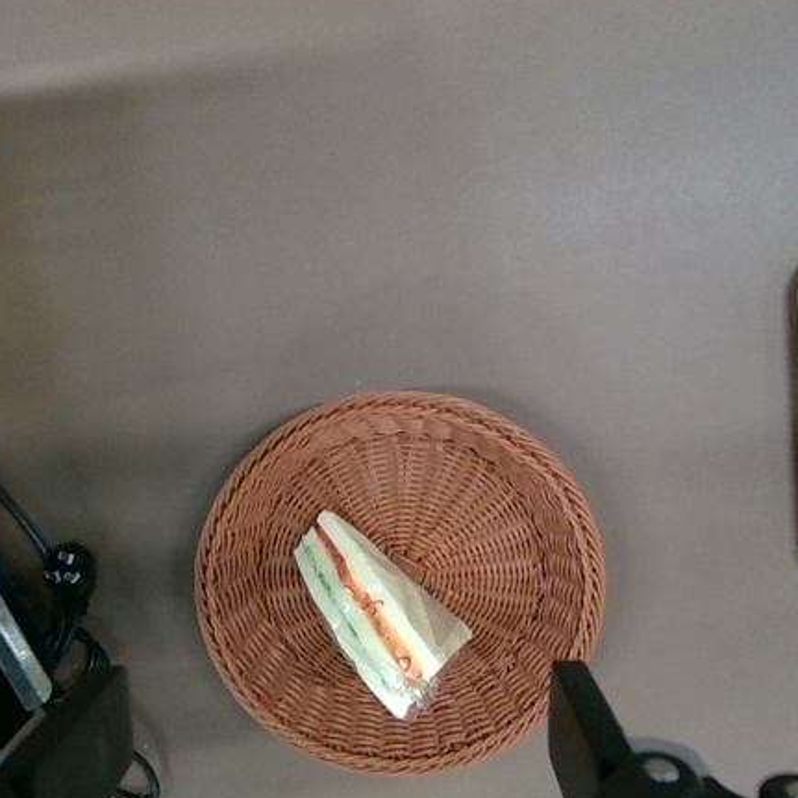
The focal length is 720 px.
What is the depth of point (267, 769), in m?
0.599
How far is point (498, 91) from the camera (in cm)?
50.1
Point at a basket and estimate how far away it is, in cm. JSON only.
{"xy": [484, 515], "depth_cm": 54.4}
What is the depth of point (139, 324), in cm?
52.4
